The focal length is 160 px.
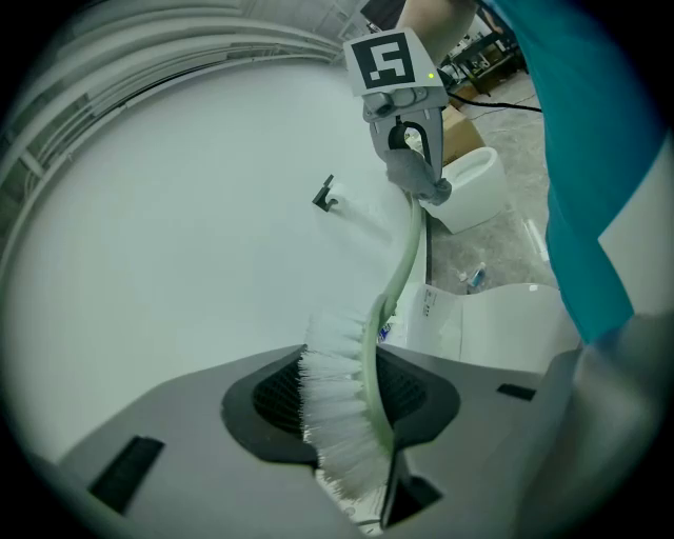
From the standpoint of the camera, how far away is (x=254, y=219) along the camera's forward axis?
0.623 m

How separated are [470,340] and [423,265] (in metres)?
0.865

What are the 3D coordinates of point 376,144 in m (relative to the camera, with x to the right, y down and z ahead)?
(0.054, -0.169, 0.180)

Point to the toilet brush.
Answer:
(371, 348)

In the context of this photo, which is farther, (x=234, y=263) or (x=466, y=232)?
(x=466, y=232)

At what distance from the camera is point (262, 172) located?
691 mm

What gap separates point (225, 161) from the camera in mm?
599

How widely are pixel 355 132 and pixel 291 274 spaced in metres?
1.558

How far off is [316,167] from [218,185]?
570 millimetres

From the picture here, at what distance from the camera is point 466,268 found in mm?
1015

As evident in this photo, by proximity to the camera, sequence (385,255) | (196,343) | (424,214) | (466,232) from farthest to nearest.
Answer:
(424,214) > (466,232) > (385,255) > (196,343)

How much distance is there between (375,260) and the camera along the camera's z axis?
932mm

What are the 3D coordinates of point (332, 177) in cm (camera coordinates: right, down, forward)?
(-2.3, -49.7, 79.3)

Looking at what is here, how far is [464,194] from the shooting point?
0.884 metres

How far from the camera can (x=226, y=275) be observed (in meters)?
0.520

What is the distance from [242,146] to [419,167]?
951mm

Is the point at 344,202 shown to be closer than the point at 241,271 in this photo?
No

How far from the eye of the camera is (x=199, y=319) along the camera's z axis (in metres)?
0.434
